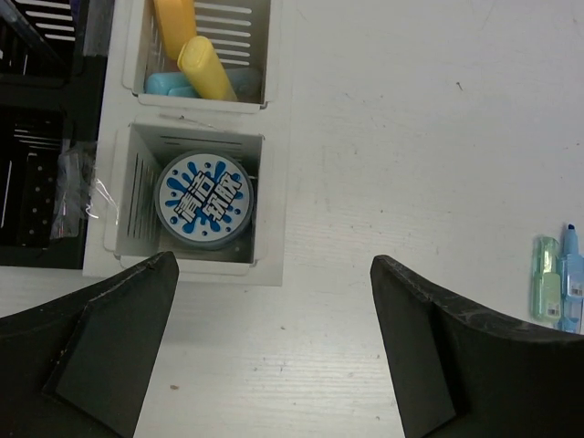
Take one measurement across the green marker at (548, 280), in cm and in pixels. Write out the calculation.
Real size ≈ 2.5 cm
Edge pixels: (533, 280), (560, 280)
Apparent size = 560 − 533 = 27 px
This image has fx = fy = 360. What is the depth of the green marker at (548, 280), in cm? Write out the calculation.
Distance from the camera = focal length × real size / apparent size = 360 × 2.5 / 27 = 33.3 cm
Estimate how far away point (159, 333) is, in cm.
13.3
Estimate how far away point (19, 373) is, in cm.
6.5
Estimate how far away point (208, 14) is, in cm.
23.1
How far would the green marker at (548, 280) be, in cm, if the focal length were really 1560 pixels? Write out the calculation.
Distance from the camera = focal length × real size / apparent size = 1560 × 2.5 / 27 = 144.4 cm
